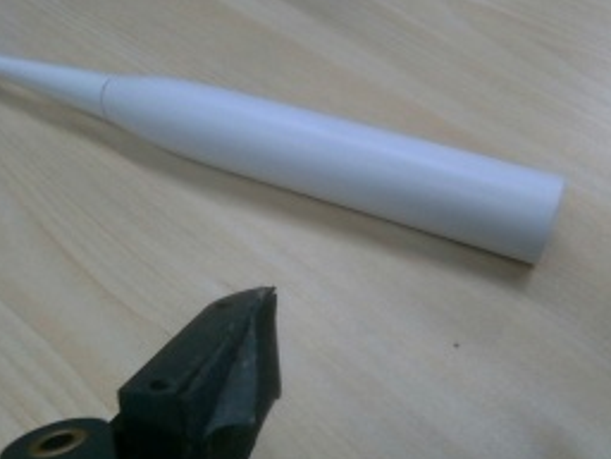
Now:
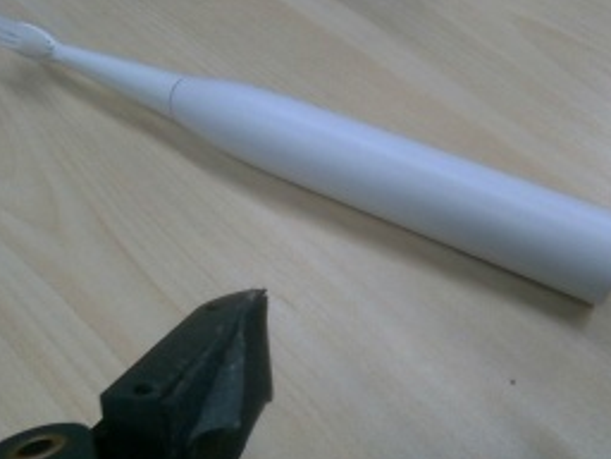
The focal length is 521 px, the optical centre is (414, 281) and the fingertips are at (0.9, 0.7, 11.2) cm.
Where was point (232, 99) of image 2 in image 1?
[164, 94]
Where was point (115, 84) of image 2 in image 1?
[46, 90]
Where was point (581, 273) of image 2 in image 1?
[515, 234]
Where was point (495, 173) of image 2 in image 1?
[424, 143]
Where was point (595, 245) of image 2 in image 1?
[524, 203]
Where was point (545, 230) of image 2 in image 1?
[475, 193]
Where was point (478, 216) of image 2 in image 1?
[410, 186]
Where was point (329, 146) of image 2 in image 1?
[260, 131]
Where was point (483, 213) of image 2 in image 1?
[414, 183]
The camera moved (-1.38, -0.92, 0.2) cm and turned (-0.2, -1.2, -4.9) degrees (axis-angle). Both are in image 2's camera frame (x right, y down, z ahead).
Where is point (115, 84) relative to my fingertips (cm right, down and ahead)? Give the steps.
Match in image 1: (46, 90)
Lens distortion: small
With the camera's turn undone = (46, 90) rotated by (0.2, 1.2, 4.9) degrees = (79, 61)
Disparity in x = 79 - 115 = -36 px
Pixels from centre = 79 - 414 = -335 px
Depth = (focal length * move right - pixels from centre * move ahead) / disparity = (521 * (-1.38) - (-335) * 0.2) / (-36) = (-718.98 - (-67)) / (-36) = -651.98 / (-36) = 18.1 cm
Right of the camera = (x - centre x) * depth / focal length = (115 - 414) * 18.1 / 521 = -10.4 cm
Down from the camera = (y - centre y) * depth / focal length = (84 - 281) * 18.1 / 521 = -6.8 cm
From the fingertips = (right, down, depth) - fingertips = (-10.4, -6.8, 18.1) - (0.9, 0.7, 11.2) = (-11.3, -7.5, 6.9) cm
Is that point where the fingertips would close? no
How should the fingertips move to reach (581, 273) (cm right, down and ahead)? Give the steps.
Match in image 1: (515, 234)
Lens distortion: small
With the camera's turn undone = (515, 234) rotated by (0.2, 1.2, 4.9) degrees = (530, 241)
Disparity in x = 530 - 581 = -51 px
Pixels from centre = 530 - 414 = 116 px
Depth = (focal length * move right - pixels from centre * move ahead) / disparity = (521 * (-1.38) - 116 * 0.2) / (-51) = (-718.98 - 23.2) / (-51) = -742.18 / (-51) = 14.6 cm
Right of the camera = (x - centre x) * depth / focal length = (581 - 414) * 14.6 / 521 = 4.7 cm
Down from the camera = (y - centre y) * depth / focal length = (273 - 281) * 14.6 / 521 = -0.2 cm
From the fingertips = (right, down, depth) - fingertips = (4.7, -0.2, 14.6) - (0.9, 0.7, 11.2) = (3.8, -0.9, 3.4) cm
Is that point where the fingertips would close? no
